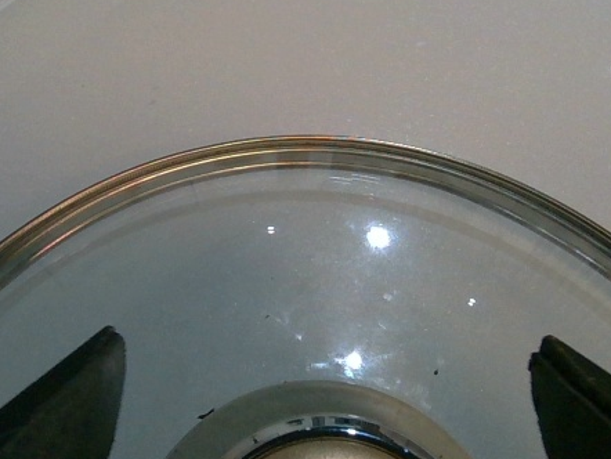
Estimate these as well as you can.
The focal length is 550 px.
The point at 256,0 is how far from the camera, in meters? ~0.241 m
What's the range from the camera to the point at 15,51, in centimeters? ~22.1 cm
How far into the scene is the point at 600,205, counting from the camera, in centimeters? ~17.8 cm
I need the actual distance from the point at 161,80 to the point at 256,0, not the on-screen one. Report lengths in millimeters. ~62 mm
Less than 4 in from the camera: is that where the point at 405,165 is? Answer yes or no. no
